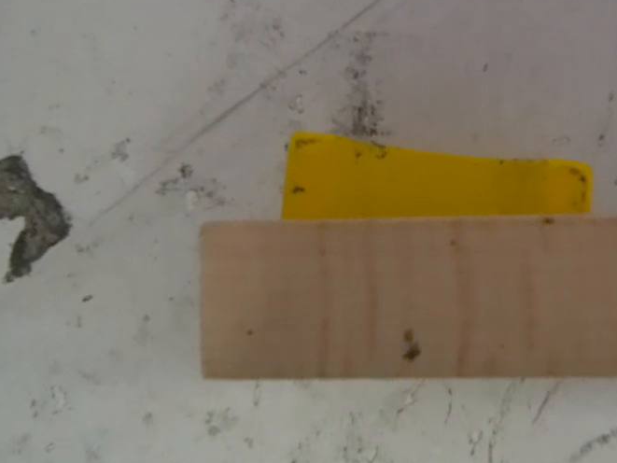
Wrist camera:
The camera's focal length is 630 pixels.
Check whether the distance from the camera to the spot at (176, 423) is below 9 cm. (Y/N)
N
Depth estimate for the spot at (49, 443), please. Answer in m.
0.17
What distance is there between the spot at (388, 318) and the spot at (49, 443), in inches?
4
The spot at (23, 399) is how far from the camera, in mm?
172
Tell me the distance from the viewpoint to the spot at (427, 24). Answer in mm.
144
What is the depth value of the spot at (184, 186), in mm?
161
